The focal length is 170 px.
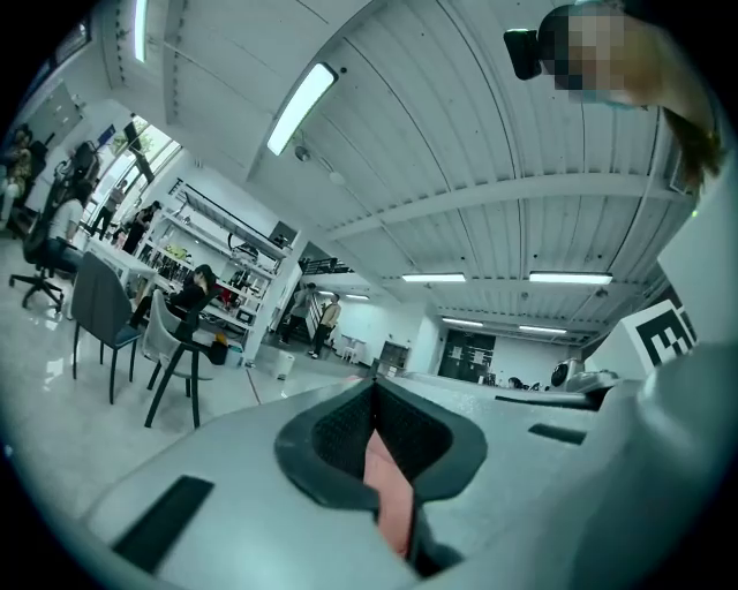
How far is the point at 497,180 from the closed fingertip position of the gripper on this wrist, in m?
2.207

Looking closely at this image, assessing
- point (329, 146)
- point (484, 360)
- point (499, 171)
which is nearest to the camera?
point (499, 171)

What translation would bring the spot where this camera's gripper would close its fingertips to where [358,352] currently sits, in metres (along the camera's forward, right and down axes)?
(4.622, -0.334, 1.630)

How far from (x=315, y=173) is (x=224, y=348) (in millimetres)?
2656

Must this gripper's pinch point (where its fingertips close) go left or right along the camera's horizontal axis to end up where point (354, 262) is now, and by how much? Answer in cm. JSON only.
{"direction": "left", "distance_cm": 36.2}

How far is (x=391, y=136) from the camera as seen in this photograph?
1.412 meters

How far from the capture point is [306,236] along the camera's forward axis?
320.6cm

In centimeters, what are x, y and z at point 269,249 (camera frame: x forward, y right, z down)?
(248.5, -156.2, -65.7)

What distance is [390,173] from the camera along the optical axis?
1.845m

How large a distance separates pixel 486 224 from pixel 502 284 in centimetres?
162.0

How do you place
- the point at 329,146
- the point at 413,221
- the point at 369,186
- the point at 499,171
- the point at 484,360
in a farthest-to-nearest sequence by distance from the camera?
the point at 484,360, the point at 413,221, the point at 369,186, the point at 329,146, the point at 499,171

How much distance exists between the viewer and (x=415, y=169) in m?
1.698

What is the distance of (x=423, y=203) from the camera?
80.66 inches

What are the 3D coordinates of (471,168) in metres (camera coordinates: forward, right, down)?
(1.432, 1.030, -1.254)

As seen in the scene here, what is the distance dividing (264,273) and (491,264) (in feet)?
12.056

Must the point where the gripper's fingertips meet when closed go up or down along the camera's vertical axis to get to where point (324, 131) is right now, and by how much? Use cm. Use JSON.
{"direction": "up", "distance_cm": 181.2}

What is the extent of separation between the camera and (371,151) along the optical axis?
5.364 feet

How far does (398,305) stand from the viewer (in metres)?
4.818

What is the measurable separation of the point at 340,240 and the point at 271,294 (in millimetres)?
1789

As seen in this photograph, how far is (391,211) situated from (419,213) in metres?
0.444

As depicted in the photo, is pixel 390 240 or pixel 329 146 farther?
pixel 390 240

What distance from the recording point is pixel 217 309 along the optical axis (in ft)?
6.629

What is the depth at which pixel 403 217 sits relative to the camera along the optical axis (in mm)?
2291

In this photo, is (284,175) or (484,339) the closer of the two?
(284,175)

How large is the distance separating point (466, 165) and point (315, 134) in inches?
65.96

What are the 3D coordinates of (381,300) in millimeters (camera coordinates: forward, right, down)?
(5111, 330, 251)

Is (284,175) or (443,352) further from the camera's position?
(443,352)
